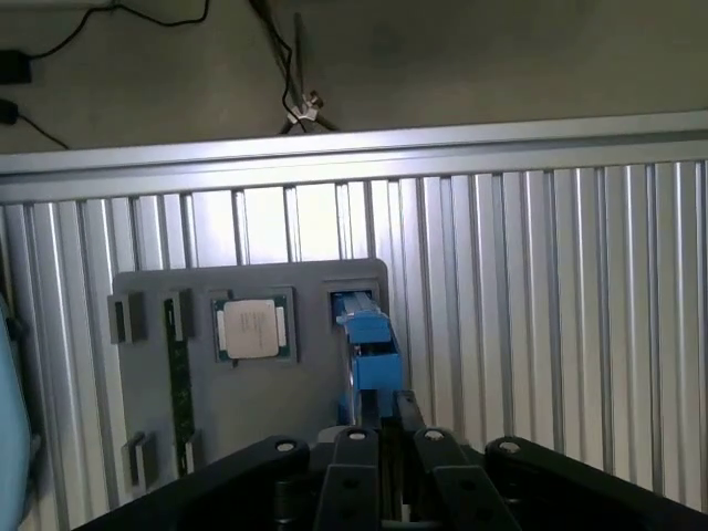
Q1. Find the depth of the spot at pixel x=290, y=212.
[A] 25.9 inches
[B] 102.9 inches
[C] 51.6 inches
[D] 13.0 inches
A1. D

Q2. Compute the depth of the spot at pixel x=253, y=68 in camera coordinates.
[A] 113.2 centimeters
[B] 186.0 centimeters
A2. A

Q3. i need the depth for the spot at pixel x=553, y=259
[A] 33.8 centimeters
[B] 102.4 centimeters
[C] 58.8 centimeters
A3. A

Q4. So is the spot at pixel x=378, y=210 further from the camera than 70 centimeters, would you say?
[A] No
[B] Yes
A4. A

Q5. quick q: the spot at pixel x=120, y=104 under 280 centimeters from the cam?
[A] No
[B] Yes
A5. B

